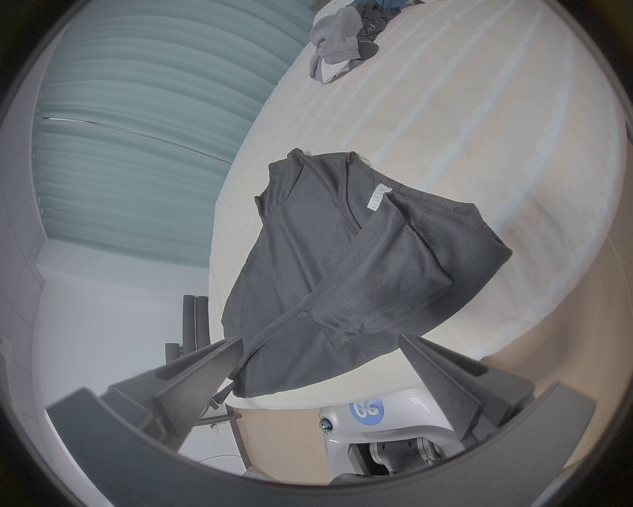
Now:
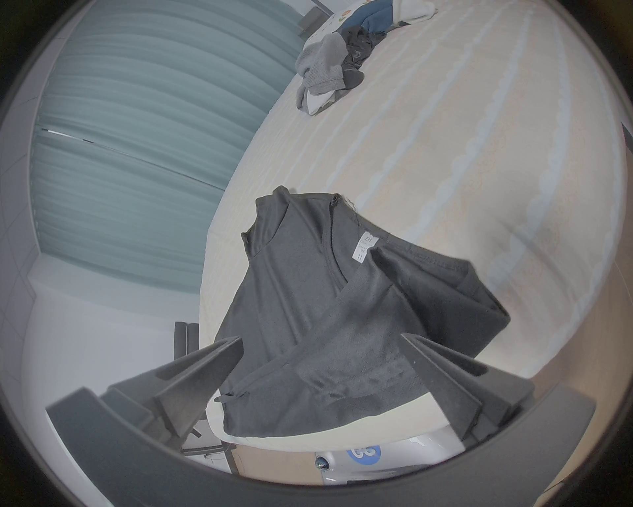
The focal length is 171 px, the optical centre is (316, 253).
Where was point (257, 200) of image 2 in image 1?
[270, 165]
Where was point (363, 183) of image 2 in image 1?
[377, 142]
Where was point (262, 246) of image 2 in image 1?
[276, 206]
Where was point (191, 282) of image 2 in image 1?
[199, 255]
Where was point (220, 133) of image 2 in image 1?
[227, 105]
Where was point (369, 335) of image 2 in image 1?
[383, 272]
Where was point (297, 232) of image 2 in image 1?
[313, 189]
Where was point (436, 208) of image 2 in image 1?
[444, 162]
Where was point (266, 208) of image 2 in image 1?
[279, 172]
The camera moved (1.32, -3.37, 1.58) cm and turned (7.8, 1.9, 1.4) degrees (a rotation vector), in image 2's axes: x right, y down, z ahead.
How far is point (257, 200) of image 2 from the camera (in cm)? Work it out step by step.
Match in image 1: (270, 165)
Lens distortion: too large to triangulate
Estimated depth ≈ 41.5 cm
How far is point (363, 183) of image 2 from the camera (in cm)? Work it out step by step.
Match in image 1: (377, 142)
Lens distortion: too large to triangulate
Estimated depth ≈ 20.1 cm
